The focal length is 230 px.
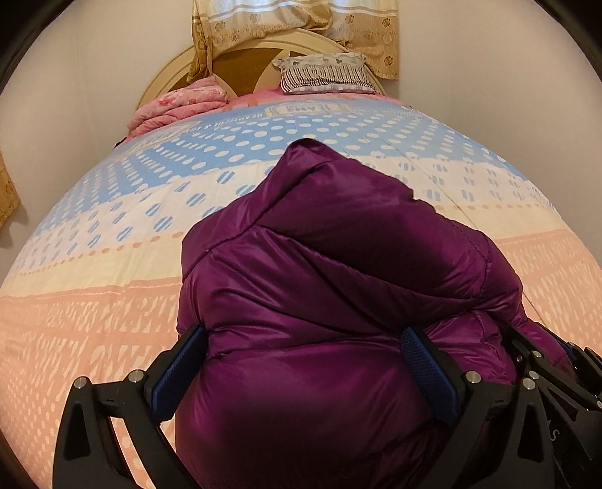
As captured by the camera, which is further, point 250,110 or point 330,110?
point 250,110

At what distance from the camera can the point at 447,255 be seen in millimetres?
89

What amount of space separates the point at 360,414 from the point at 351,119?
25.19 inches

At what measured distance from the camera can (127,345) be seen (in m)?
0.14

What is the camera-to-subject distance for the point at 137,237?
0.801 feet

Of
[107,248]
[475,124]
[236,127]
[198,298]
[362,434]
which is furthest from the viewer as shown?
[475,124]

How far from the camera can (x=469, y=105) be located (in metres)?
1.12

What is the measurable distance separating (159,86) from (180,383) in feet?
6.07

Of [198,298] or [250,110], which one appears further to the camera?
[250,110]

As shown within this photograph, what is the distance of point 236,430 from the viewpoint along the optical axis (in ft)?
0.21

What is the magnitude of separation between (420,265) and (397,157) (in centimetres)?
32.4

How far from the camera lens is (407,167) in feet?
1.06

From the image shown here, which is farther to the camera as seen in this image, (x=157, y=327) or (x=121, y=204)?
(x=121, y=204)

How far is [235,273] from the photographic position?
0.310ft

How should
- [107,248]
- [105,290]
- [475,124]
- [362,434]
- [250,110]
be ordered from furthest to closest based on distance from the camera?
[475,124]
[250,110]
[107,248]
[105,290]
[362,434]

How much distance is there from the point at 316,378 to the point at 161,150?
681mm

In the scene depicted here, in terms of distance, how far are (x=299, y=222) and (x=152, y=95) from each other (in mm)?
1856

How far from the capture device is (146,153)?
553 millimetres

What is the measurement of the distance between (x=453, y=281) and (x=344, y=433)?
3.13 inches

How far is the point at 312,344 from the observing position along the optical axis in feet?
0.29

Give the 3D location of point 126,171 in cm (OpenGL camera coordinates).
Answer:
(-45.8, 20.2, -47.1)

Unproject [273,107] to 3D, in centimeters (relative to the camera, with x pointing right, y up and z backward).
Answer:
(-10.2, 51.5, -77.2)

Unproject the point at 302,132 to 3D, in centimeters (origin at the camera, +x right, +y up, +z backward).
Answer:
(0.3, 24.5, -47.3)
